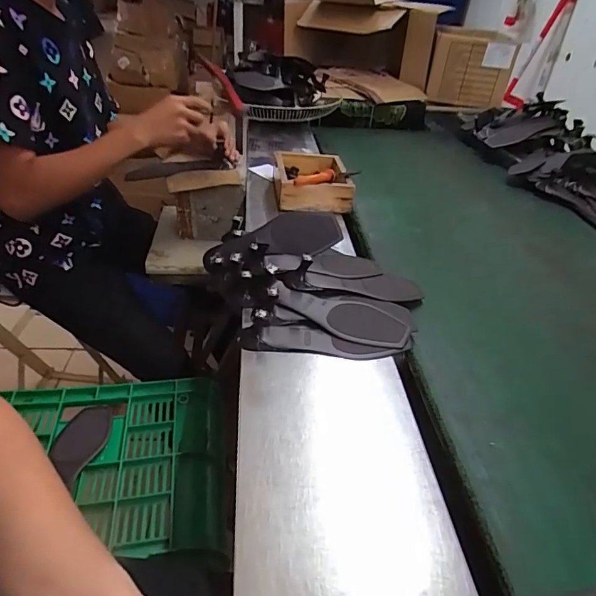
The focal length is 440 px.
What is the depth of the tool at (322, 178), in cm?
88.0
